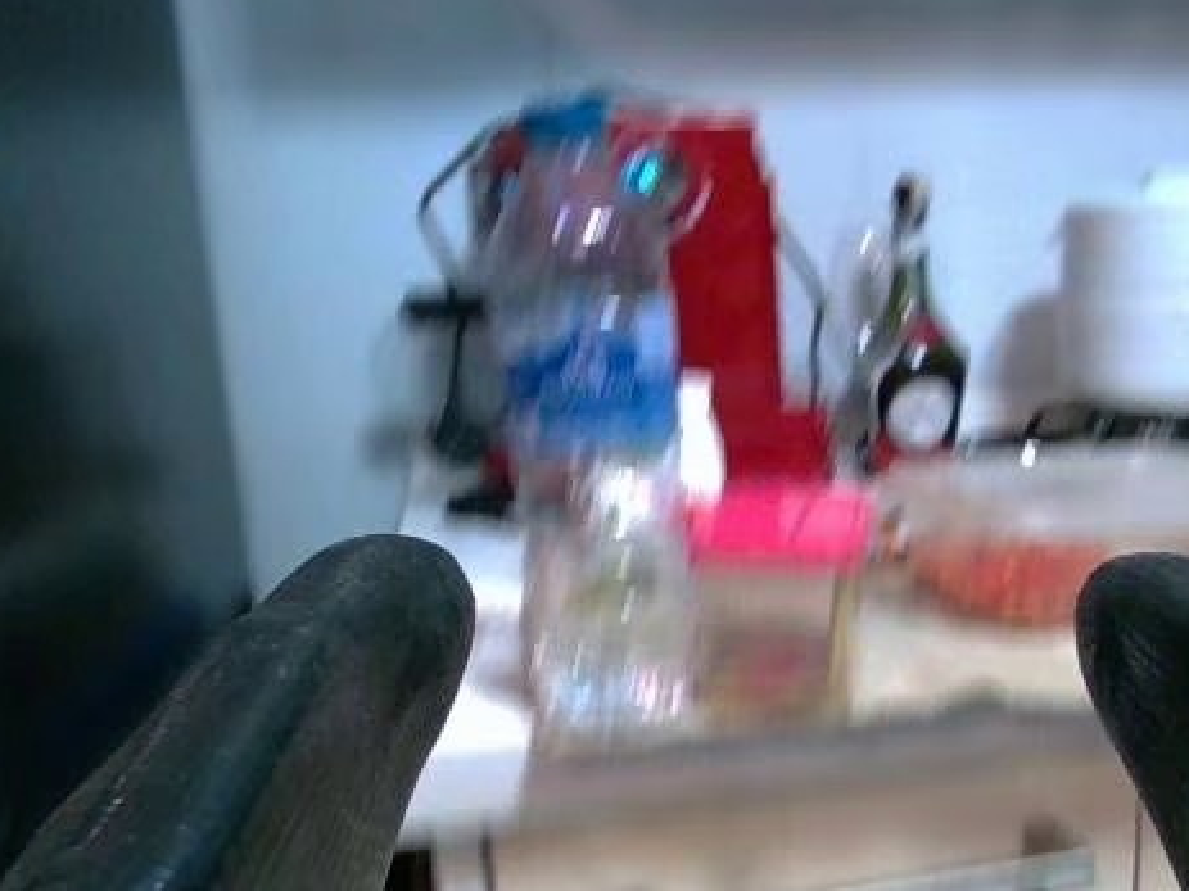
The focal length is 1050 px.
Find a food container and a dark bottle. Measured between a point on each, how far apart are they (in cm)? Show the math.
Food container: pixel (776, 555), depth ≈ 36.6 cm
Dark bottle: pixel (920, 383), depth ≈ 88.5 cm
Gap across the image ≈ 19.8 cm
Depth gap = 88.5 − 36.6 = 51.9 cm
Distance = √(gap across the image² + depth gap²) = √(19.8² + 51.9²) = 55.5 cm
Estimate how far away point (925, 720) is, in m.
0.411
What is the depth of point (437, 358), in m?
0.911
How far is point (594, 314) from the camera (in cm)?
34.9
